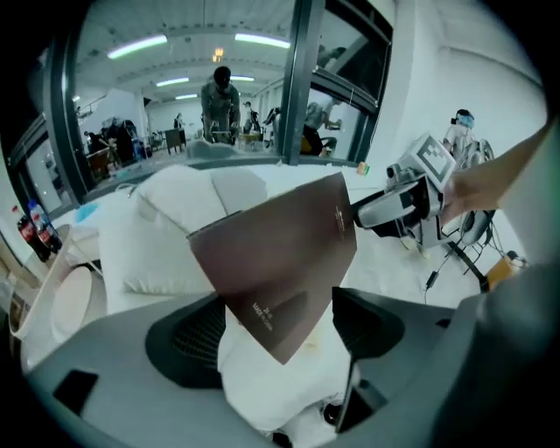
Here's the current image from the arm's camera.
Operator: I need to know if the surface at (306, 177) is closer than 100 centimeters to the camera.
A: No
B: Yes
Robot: B
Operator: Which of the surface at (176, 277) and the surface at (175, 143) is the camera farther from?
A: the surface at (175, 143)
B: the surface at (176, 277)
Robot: A
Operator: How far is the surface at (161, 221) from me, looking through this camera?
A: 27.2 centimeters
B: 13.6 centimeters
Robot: A
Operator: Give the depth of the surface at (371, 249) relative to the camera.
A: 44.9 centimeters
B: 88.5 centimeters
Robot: B
